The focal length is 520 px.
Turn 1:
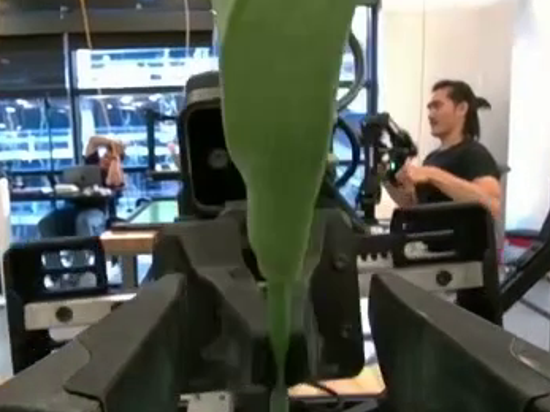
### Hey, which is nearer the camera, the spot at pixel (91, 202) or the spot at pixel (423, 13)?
spot at pixel (91, 202)

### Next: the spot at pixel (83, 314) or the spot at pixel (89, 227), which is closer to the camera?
spot at pixel (83, 314)

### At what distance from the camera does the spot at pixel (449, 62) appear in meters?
4.25

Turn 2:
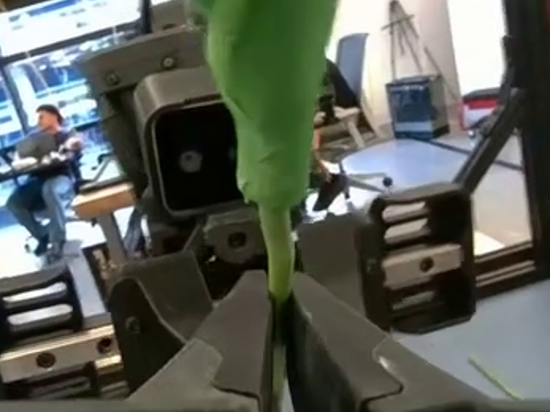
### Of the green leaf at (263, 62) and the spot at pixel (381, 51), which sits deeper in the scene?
spot at pixel (381, 51)

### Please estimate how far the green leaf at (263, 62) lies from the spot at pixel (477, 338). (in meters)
0.57

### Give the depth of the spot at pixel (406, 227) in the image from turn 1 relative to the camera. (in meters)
0.20

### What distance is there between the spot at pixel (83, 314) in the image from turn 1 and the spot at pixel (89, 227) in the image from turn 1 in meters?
3.70

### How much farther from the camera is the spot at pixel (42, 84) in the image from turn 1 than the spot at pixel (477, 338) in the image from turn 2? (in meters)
3.22

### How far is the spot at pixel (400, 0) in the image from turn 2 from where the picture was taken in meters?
4.59

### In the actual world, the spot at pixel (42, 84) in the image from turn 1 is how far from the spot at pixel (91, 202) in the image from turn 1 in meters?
1.03

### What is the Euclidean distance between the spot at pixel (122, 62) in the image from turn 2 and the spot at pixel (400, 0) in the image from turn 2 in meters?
4.82

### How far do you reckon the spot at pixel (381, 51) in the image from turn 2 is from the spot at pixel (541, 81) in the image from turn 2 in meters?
4.28

